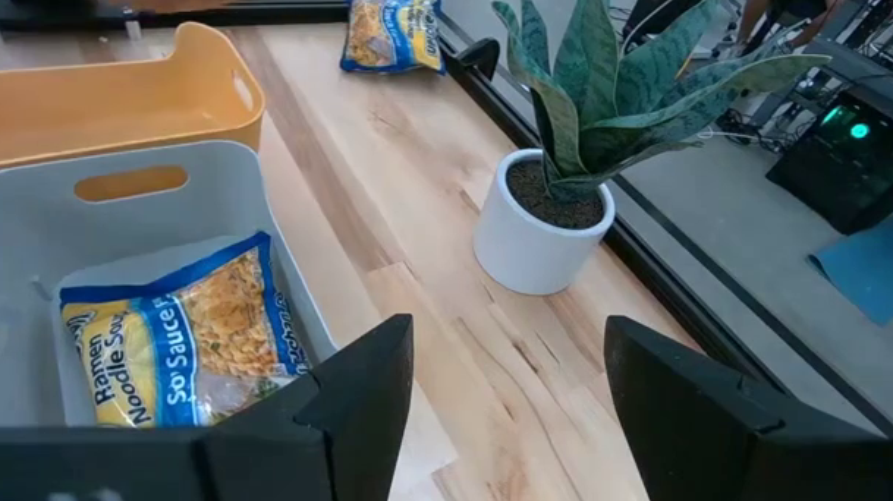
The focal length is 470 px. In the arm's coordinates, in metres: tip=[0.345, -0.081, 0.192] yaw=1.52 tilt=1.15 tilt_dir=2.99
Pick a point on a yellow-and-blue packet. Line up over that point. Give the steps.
Yellow-and-blue packet: at (184, 347)
Spot straight below the gripper: below the picture
Error right in the picture ~ -0.130 m
Error up in the picture ~ 0.077 m
Picture right, in the arm's axes = (cos(yaw), sin(yaw)) = (cos(1.52), sin(1.52)) = (0.051, 0.999)
Picture up, in the arm's axes = (-sin(yaw), cos(yaw)) = (-0.999, 0.051)
Move = error right * picture right + error up * picture up = -0.130 * (0.051, 0.999) + 0.077 * (-0.999, 0.051) = (-0.084, -0.126) m
Goal = tip + move = (0.345, -0.081) + (-0.084, -0.126) = (0.261, -0.207) m
Distance to move = sqrt((-0.084)**2 + (-0.126)**2) = 0.151 m
Already lined up (within 0.02 m)? 0.151 >= 0.02, so no
